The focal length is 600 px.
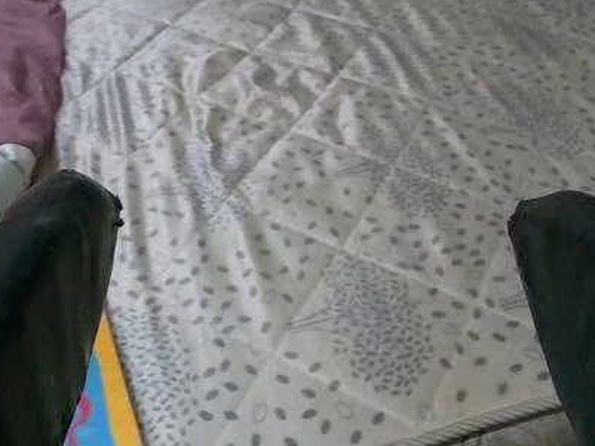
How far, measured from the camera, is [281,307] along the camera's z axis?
410 millimetres

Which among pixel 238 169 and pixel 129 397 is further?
pixel 238 169

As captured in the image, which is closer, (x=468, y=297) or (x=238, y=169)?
(x=468, y=297)

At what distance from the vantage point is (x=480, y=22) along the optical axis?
26.10 inches

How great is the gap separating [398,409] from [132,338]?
17.2cm

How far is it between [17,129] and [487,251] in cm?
36.9

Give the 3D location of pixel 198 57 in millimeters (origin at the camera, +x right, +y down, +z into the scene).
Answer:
(-100, -168, 592)

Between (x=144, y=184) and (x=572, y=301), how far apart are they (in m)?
0.423

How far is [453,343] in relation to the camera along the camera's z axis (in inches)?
15.75

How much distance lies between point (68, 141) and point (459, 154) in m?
0.335

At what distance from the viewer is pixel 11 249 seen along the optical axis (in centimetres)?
6.8

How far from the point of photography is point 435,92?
0.571 metres

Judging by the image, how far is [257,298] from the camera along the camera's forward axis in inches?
16.23

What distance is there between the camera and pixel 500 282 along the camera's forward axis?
1.419 feet

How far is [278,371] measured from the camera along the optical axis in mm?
381

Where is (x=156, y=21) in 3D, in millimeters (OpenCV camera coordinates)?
(-153, -219, 631)

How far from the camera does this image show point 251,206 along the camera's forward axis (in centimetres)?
46.6

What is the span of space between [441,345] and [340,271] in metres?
0.084

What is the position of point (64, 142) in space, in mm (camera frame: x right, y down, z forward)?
(-200, -68, 502)

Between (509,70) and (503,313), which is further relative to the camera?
(509,70)

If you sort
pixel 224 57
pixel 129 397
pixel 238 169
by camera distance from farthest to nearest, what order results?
1. pixel 224 57
2. pixel 238 169
3. pixel 129 397

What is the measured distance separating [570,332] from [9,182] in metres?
0.418

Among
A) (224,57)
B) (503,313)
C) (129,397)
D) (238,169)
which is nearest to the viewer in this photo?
(129,397)
